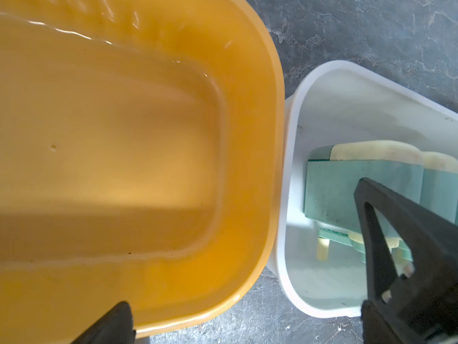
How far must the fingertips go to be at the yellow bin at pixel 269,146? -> 8.5 cm
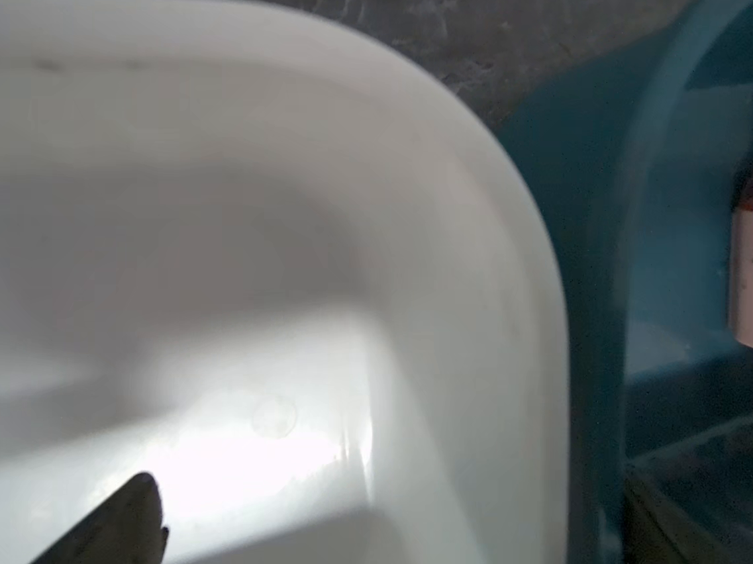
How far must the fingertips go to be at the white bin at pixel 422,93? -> 7.9 cm
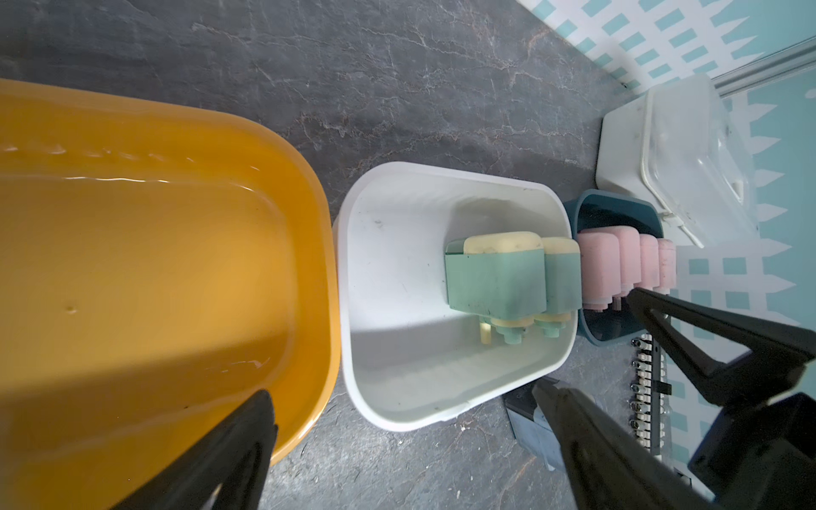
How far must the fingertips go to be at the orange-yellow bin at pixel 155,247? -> 17.5 cm
